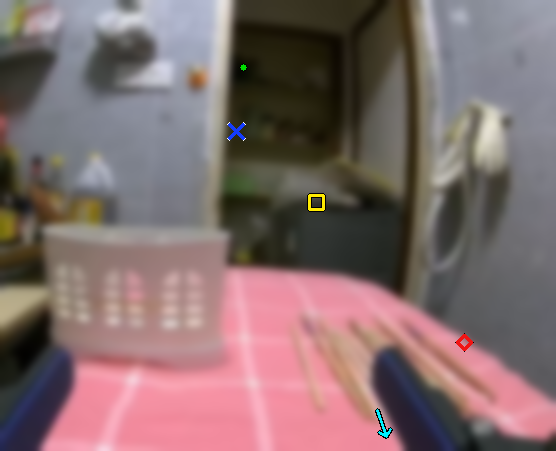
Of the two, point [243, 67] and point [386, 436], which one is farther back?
That's point [243, 67].
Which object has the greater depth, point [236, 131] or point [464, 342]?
Point [236, 131] is the more distant one.
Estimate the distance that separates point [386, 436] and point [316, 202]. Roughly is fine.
It's about 1351 mm.
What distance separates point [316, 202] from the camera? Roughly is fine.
Point [316, 202] sits about 1553 mm away.
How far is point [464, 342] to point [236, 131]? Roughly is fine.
Roughly 2074 mm.
